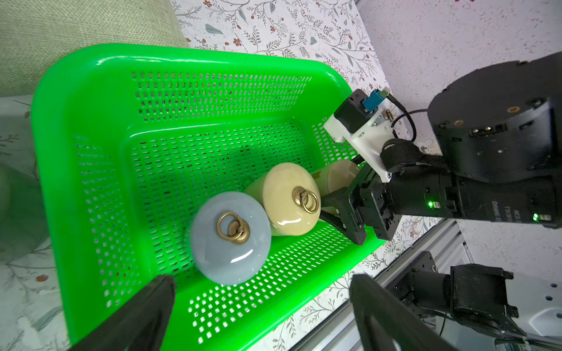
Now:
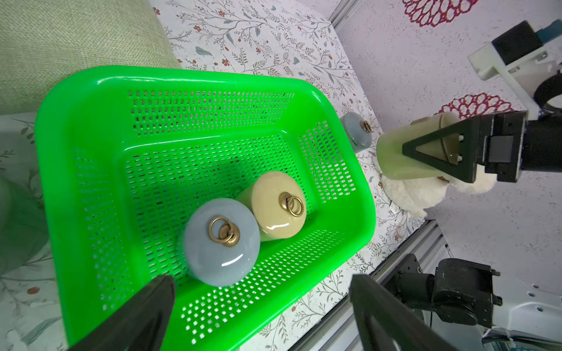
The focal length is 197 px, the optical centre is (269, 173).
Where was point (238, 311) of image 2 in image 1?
[247, 310]
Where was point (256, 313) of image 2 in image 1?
[266, 314]
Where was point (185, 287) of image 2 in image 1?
[192, 279]
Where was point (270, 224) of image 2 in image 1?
[281, 219]
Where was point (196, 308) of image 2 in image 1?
[203, 302]
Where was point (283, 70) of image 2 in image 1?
[298, 51]
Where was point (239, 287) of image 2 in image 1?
[247, 283]
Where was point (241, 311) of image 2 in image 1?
[250, 311]
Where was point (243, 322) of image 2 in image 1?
[252, 322]
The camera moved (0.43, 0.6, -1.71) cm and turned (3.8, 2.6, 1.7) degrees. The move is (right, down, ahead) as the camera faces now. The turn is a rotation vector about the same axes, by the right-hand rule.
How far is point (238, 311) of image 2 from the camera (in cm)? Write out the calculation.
Match in image 1: (247, 310)
Lens distortion: small, but non-square pixels can throw off triangulation
Depth by eye ≈ 18.7 cm
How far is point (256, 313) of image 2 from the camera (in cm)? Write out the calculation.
Match in image 1: (266, 314)
Lens distortion: small, but non-square pixels can throw off triangulation
Depth by eye ≈ 17.8 cm
